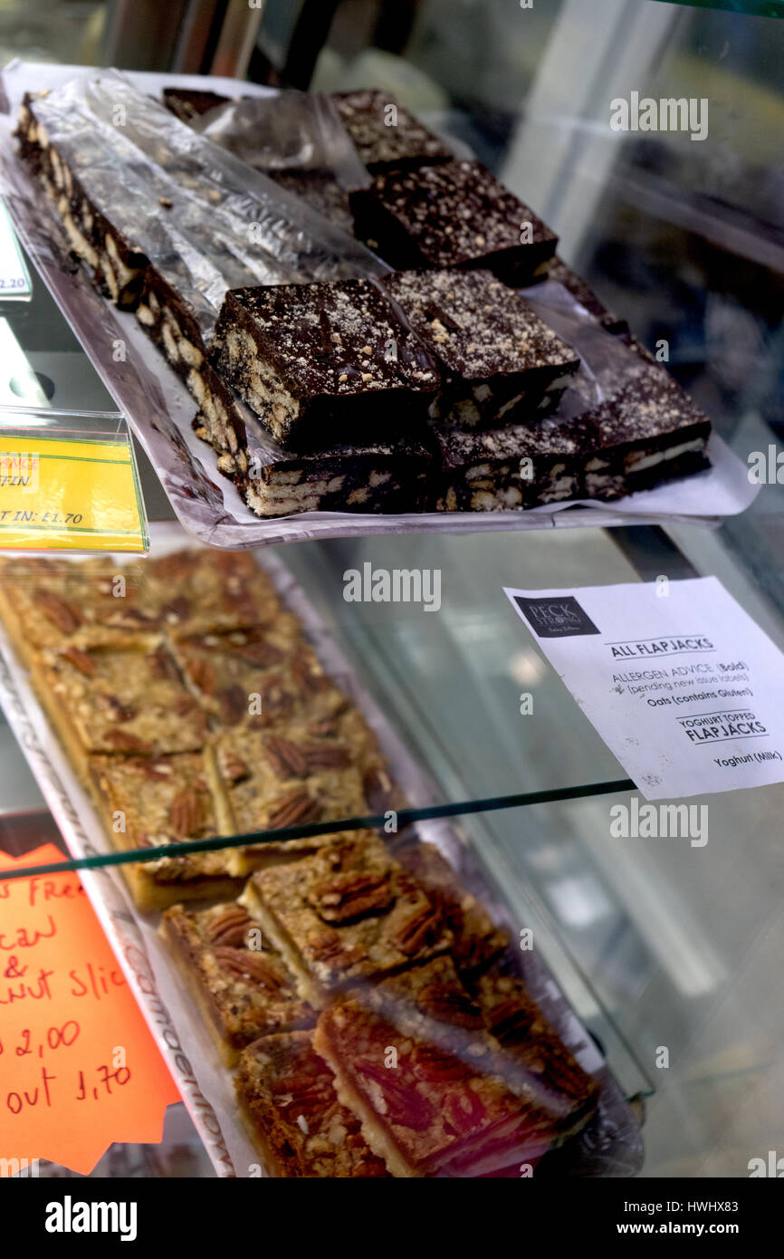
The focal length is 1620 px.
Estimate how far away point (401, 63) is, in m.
0.786
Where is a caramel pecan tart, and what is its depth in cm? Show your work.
Pixel: (432, 1081)
Edges: (346, 1000), (535, 1161)
Apparent size = √((535 - 346)² + (1161 - 1000)²) = 248 px
True size ≈ 8.6 cm
Distance from the camera = focal length · true size / apparent size = 1620 · 8.6 / 248 = 56.2 cm
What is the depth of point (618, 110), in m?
0.699
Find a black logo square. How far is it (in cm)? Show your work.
Pixel: (555, 616)
Edges: (515, 602), (600, 631)
Apparent size = √((600 - 515)² + (631 - 602)²) = 90 px
True size ≈ 3.0 cm
Distance from the camera = focal length · true size / apparent size = 1620 · 3.0 / 90 = 54.0 cm
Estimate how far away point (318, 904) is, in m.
0.610
